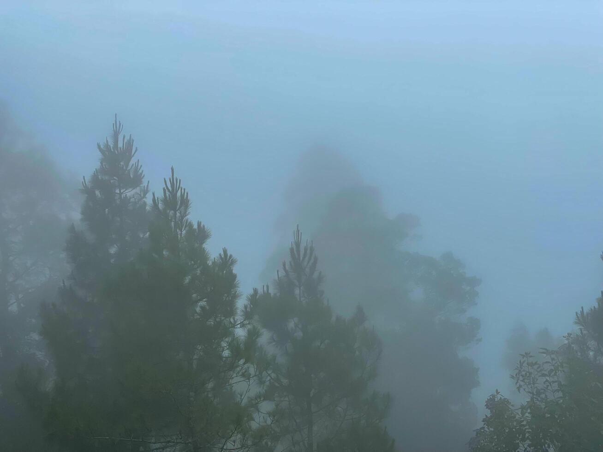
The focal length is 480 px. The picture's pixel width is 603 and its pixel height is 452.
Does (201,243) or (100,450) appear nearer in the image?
(100,450)

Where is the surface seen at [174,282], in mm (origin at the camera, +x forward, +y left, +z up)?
(9570, 2526, -1112)

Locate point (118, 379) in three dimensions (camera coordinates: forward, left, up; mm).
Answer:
(8984, 3411, -2865)

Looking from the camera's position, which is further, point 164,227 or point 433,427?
point 433,427

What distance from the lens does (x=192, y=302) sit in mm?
9812

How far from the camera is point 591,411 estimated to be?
38.7 ft

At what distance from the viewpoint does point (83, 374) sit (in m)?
12.4

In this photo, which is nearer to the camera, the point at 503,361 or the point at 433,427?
the point at 433,427

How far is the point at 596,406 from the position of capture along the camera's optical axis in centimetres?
1196

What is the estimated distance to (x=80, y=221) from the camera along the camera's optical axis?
15.0 meters

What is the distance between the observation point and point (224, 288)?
9.89m

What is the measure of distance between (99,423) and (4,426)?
8.01 m

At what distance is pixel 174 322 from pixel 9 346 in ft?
46.0

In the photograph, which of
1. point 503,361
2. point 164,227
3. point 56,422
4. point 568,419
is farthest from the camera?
point 503,361

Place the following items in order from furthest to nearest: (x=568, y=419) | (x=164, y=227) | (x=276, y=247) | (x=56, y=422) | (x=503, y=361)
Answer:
(x=503, y=361), (x=276, y=247), (x=568, y=419), (x=164, y=227), (x=56, y=422)

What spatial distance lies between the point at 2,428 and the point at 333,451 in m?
10.0

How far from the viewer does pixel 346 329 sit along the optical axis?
1332 cm

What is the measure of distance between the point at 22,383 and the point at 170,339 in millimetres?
4053

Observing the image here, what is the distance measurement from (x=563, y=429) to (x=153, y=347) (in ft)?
33.3

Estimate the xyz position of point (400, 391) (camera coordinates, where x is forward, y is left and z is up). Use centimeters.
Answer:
(2916, -597, -999)

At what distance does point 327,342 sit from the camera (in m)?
13.2

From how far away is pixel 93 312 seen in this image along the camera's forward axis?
13.4 metres

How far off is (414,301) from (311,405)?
20.9m
